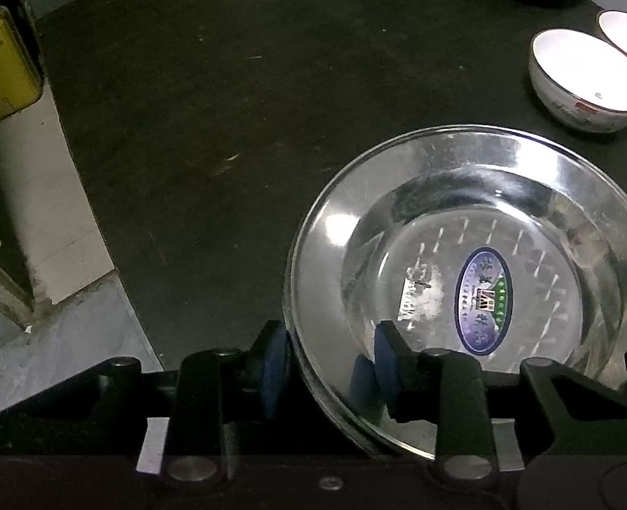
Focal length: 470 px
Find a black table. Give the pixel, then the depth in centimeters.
x=263, y=88, 29 centimeters

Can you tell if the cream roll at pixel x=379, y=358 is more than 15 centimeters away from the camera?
Cream roll not found

